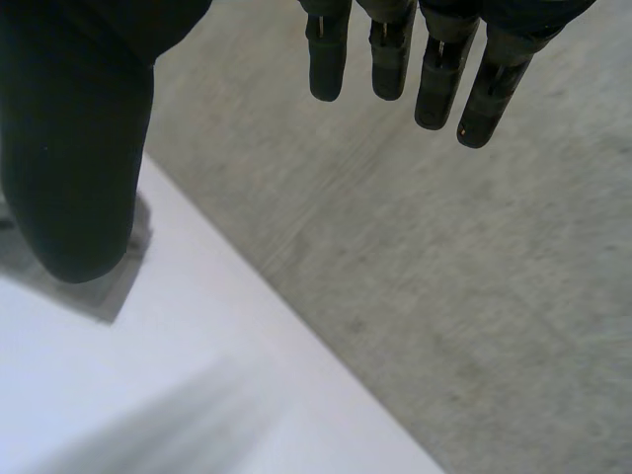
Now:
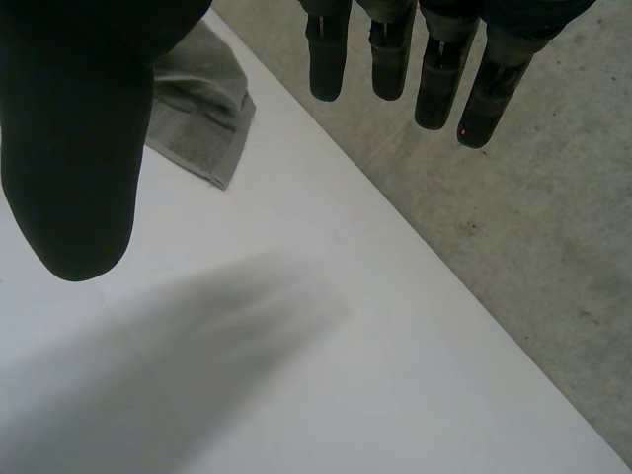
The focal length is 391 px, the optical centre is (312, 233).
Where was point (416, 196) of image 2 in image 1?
[309, 297]
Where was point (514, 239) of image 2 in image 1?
[393, 334]
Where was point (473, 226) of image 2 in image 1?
[359, 324]
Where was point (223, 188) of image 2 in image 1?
[110, 322]
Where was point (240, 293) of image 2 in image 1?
[117, 435]
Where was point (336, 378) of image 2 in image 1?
out of view
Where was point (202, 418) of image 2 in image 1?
out of view
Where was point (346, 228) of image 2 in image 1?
[236, 341]
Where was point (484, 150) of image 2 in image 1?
[363, 256]
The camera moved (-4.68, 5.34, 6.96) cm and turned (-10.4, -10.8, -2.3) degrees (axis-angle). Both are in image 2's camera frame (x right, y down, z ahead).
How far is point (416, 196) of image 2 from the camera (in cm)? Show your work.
In image 1: (309, 297)
Lens distortion: small
With the camera's turn undone = (309, 297) rotated by (10.4, 10.8, 2.3) degrees = (382, 227)
Disparity in x = 382 - 416 = -34 px
Pixels from centre = 382 - 312 = 70 px
Depth = (focal length × move right - pixels from centre × move ahead) / disparity = (391 × (-4.68) - 70 × 6.96) / (-34) = (-1829.88 - 487.2) / (-34) = -2317.08 / (-34) = 68.1 cm
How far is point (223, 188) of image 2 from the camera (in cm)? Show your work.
In image 1: (110, 322)
Lens distortion: small
With the camera's turn undone = (110, 322) rotated by (10.4, 10.8, 2.3) degrees = (198, 240)
Disparity in y = 240 - 188 = 52 px
Pixels from centre = 240 - 233 = 7 px
Depth = (focal length × move down - pixels from centre × move ahead) / disparity = (391 × 5.34 - 7 × 6.96) / 52 = (2087.94 - 48.72) / 52 = 2039.22 / 52 = 39.2 cm
